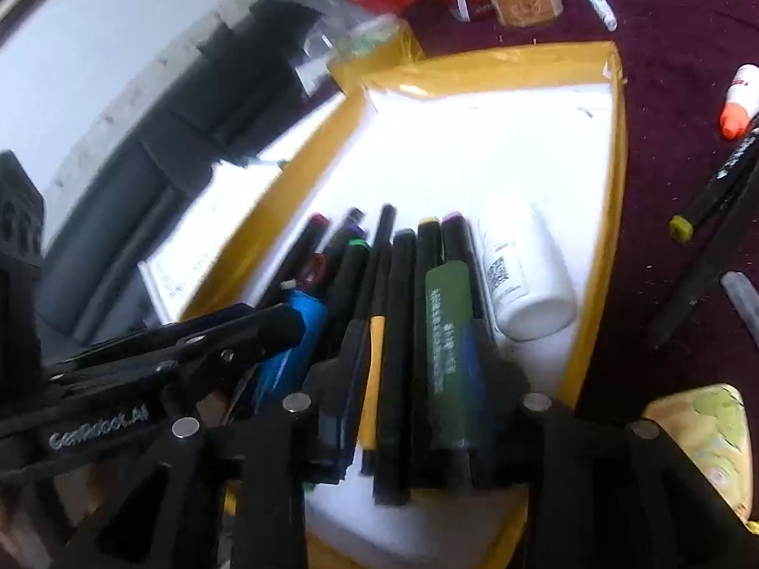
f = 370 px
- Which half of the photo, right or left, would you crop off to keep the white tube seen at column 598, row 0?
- left
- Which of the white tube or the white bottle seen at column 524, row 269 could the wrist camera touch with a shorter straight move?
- the white bottle
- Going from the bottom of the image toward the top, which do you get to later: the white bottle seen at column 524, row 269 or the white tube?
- the white tube
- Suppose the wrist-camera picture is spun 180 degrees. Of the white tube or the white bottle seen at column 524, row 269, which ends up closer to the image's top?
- the white bottle
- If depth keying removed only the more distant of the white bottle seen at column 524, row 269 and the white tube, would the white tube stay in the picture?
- no
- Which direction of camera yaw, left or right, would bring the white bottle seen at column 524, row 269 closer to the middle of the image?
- right
